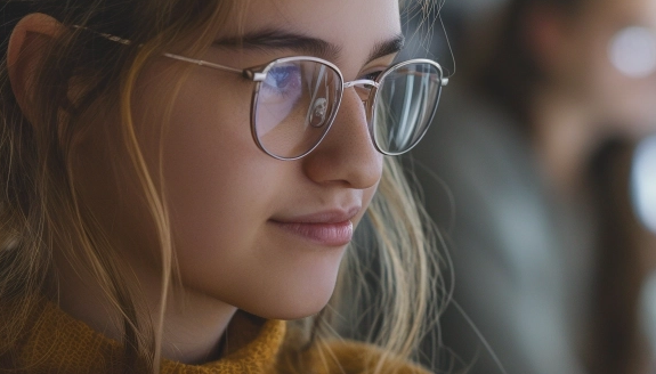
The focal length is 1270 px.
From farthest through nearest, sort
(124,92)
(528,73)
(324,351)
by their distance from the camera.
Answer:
1. (528,73)
2. (324,351)
3. (124,92)

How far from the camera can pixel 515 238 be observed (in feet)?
8.89

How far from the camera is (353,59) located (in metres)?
0.91

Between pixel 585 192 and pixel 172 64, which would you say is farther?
pixel 585 192

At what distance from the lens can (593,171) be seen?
9.78ft

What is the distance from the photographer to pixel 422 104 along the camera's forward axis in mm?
1007

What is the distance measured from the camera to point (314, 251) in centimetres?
93

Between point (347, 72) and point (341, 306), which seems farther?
point (341, 306)

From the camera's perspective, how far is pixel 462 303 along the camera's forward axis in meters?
2.61

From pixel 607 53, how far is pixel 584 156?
266 mm

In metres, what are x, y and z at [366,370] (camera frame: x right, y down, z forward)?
(0.03, 0.16, 1.13)

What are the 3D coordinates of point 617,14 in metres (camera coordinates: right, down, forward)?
(0.62, -0.37, 2.77)

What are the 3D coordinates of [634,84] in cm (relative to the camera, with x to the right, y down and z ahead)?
(68, -23, 286)

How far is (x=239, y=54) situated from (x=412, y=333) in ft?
1.41

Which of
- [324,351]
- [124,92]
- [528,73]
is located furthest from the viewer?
[528,73]

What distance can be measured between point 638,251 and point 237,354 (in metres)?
2.16

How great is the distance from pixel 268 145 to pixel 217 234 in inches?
2.9

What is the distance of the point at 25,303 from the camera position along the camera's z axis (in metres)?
0.92

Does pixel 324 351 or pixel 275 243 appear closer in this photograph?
pixel 275 243

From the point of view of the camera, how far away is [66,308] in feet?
3.12

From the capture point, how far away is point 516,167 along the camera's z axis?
9.01ft

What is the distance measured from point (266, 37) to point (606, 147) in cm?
220
